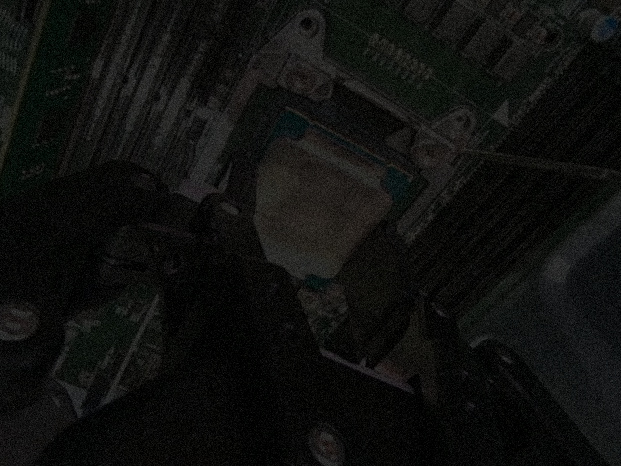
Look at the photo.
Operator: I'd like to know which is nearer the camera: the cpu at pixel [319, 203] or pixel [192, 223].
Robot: Pixel [192, 223] is closer.
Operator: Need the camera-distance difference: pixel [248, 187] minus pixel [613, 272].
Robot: Around -1.3 inches, I think.
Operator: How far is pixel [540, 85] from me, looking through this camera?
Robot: Around 5.8 inches.
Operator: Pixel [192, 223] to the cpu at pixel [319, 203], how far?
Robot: I'd say 1.8 inches.
